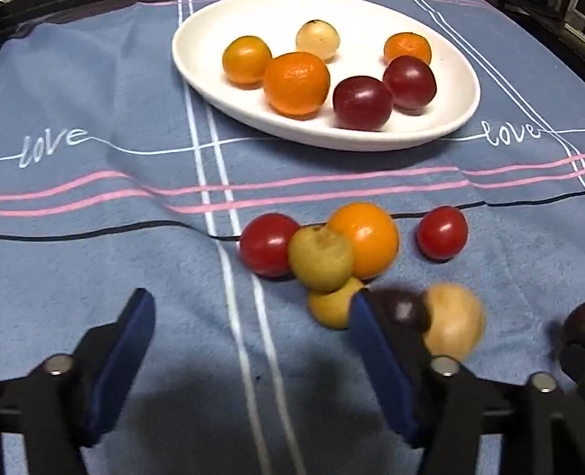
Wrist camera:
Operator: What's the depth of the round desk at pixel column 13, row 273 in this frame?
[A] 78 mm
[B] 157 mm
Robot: [B]
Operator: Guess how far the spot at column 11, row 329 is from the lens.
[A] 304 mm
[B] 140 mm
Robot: [B]
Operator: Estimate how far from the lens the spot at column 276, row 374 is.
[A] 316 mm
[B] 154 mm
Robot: [B]
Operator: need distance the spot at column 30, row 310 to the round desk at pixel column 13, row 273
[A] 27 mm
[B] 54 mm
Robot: [A]
